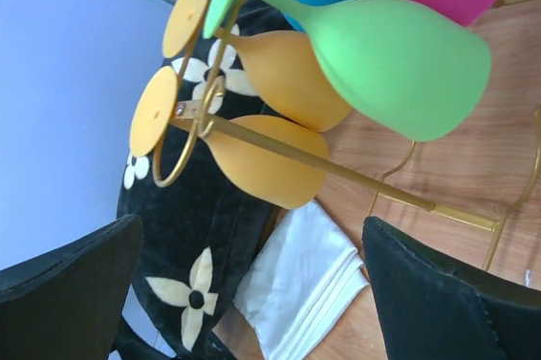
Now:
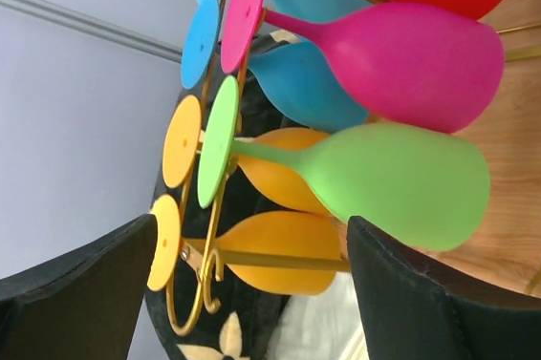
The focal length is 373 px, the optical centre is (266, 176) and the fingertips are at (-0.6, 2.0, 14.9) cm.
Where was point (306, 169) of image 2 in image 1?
[316, 25]
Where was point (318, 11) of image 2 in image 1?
out of view
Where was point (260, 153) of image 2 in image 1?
out of view
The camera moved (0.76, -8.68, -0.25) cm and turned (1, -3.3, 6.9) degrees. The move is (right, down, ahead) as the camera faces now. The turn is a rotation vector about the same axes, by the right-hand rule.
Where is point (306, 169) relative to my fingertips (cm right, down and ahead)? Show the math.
Same point in image 1: (316, 25)
Lens distortion: small
Corrected for the turn = (316, 25) rotated by (-1, 3.3, -6.9) degrees = (319, 25)
Disparity in y = 25 − 169 = -144 px
Pixels from centre = 25 − 176 = -151 px
Depth = (focal length × move down − pixels from centre × move ahead) / disparity = (373 × (-8.68) − (-151) × (-0.25)) / (-144) = (-3237.64 − 37.75) / (-144) = -3275.39 / (-144) = 22.7 cm
Right of the camera = (x − centre x) × depth / focal length = (306 − 266) × 22.7 / 373 = 2.4 cm
Down from the camera = (y − centre y) × depth / focal length = (169 − 176) × 22.7 / 373 = -0.4 cm
Offset = (right, down, depth) − fingertips = (2.4, -0.4, 22.7) − (-0.6, 2.0, 14.9) = (3.0, -2.4, 7.8) cm
Between the fingers? no
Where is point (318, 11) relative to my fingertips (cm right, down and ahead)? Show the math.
Same point in image 1: out of view, so can't triangulate
Depth ≈ 32.1 cm
Right of the camera = (x − centre x) × depth / focal length = (318 − 266) × 32.1 / 373 = 4.5 cm
Down from the camera = (y − centre y) × depth / focal length = (11 − 176) × 32.1 / 373 = -14.2 cm
Offset = (right, down, depth) − fingertips = (4.5, -14.2, 32.1) − (-0.6, 2.0, 14.9) = (5.1, -16.2, 17.2) cm
Between the fingers? no
